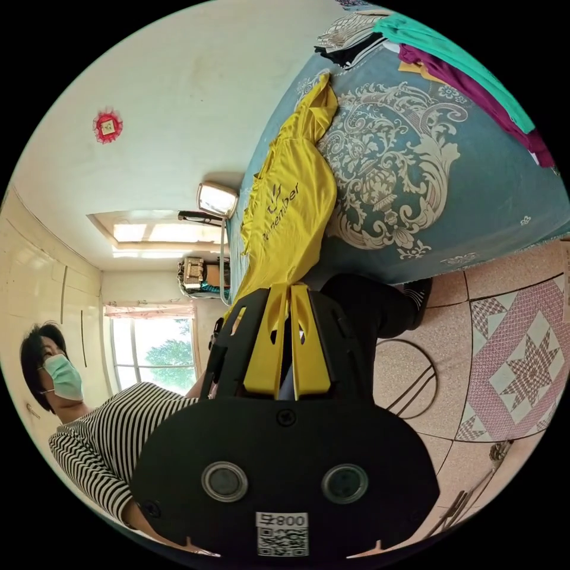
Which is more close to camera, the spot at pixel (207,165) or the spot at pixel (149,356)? The spot at pixel (207,165).
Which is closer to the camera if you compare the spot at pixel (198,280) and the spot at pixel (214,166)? The spot at pixel (214,166).
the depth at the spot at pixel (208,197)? 148 centimeters.
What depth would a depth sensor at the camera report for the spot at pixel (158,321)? 341 centimeters.
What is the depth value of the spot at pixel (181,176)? 119 centimeters.
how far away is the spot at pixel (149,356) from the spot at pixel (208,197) 422 centimeters.
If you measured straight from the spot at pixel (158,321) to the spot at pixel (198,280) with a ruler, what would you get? 178 centimeters.
